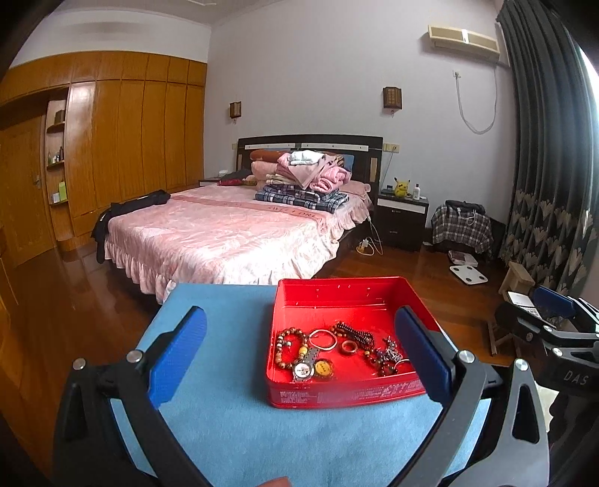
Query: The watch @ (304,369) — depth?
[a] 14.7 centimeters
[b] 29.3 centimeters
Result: [b]
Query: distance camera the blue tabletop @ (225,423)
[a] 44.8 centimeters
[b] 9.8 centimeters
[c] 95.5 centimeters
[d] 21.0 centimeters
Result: [d]
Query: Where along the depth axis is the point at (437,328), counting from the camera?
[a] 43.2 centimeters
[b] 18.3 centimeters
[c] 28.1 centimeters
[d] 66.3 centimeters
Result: [c]
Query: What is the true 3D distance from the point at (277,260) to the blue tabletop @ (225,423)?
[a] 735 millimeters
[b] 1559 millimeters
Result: [a]
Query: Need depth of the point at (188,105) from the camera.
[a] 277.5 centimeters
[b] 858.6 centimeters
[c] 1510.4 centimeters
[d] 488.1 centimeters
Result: [a]
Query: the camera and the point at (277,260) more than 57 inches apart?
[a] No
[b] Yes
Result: [a]
